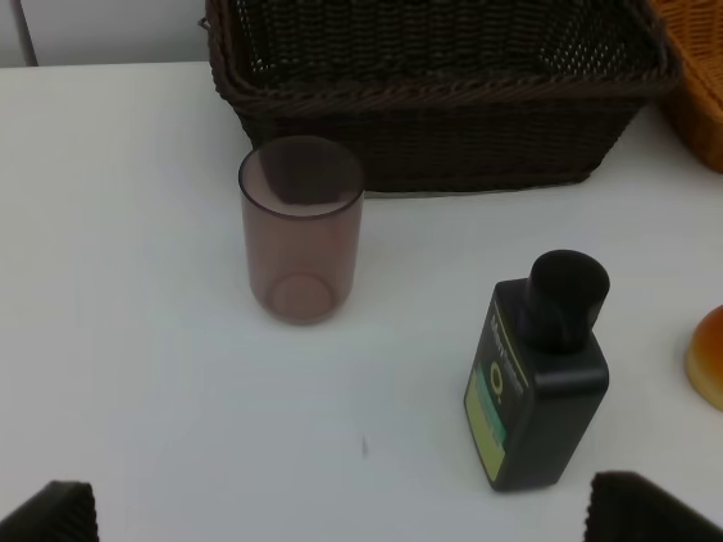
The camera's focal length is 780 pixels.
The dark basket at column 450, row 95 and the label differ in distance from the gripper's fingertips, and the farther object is the dark basket.
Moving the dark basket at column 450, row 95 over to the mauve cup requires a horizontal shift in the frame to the left.
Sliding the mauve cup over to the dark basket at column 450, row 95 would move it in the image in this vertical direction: up.
